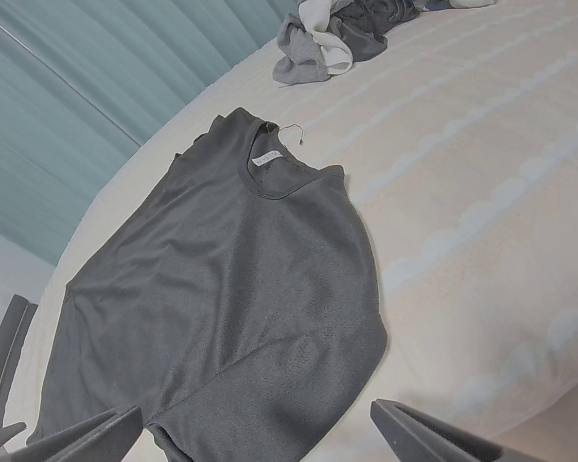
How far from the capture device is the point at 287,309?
0.156 m

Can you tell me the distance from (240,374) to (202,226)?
7.33 inches

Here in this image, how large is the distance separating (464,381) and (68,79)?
2.035m

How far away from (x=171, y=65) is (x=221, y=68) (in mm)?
298

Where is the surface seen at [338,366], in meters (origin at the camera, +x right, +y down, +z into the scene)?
(0.027, 0.068, 0.118)

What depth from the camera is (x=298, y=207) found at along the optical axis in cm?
21.4

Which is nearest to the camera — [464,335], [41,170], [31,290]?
[464,335]

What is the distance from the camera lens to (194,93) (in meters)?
1.438

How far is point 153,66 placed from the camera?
50.26 inches

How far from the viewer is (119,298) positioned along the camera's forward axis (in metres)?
0.295

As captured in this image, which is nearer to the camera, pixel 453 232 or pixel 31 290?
pixel 453 232

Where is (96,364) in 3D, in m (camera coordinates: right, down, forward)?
(-0.244, 0.162, 0.231)

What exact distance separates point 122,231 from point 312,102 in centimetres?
42.5

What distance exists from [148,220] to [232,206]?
22.1cm

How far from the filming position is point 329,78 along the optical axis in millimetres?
394

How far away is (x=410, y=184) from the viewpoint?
181mm

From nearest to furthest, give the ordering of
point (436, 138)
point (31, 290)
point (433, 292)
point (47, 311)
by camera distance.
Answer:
point (433, 292)
point (436, 138)
point (47, 311)
point (31, 290)

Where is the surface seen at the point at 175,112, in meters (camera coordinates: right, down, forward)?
(-0.692, -0.784, 1.477)

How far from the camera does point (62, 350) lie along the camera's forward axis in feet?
1.020

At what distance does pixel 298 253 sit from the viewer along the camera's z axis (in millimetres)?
184

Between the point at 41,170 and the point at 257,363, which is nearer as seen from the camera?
the point at 257,363

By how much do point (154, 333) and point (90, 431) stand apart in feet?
0.619

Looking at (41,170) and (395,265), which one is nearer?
(395,265)
